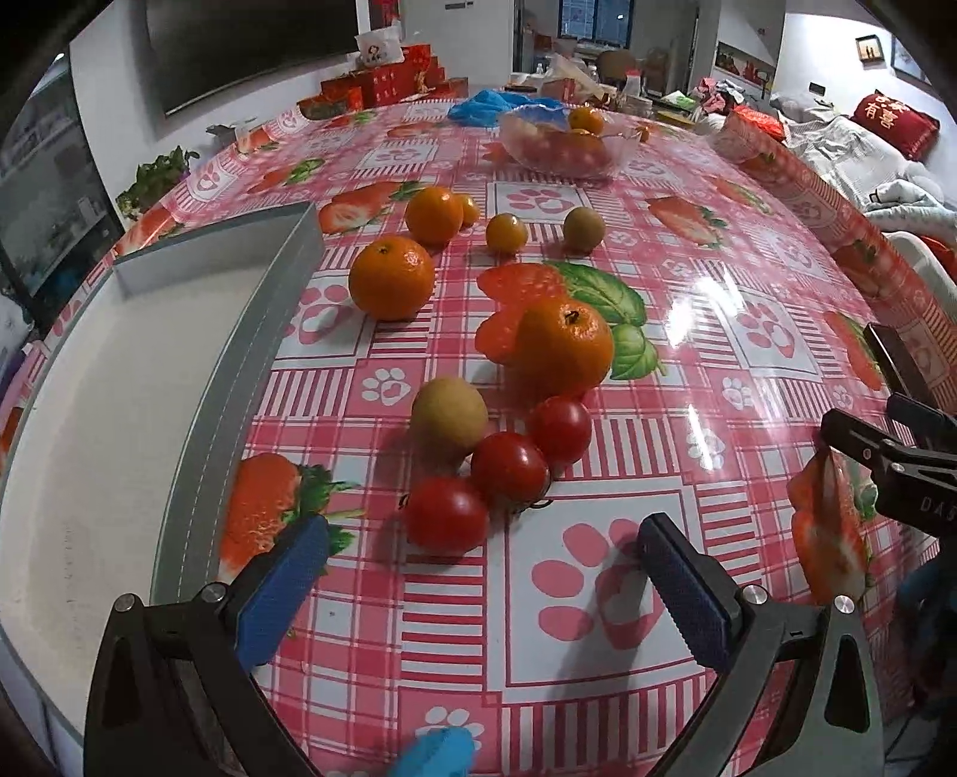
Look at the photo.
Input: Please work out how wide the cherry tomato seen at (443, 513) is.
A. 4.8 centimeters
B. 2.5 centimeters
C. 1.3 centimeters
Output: B.
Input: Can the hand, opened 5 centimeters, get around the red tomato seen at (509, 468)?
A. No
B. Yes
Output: B.
